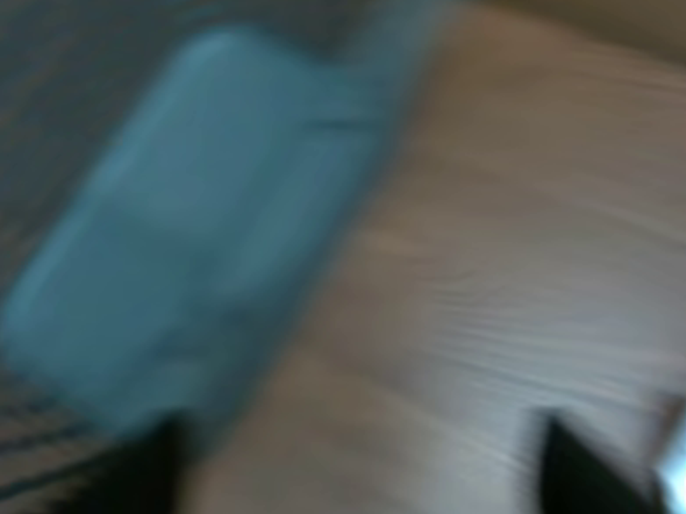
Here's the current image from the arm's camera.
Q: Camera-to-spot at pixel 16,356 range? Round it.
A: 48 cm
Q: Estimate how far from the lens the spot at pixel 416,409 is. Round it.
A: 47 cm
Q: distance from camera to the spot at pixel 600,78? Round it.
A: 52 cm
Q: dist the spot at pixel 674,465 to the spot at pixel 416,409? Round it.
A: 20 cm
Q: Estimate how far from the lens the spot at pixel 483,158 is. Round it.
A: 51 cm
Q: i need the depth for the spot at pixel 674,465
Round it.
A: 43 cm
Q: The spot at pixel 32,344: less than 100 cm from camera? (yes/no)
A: yes
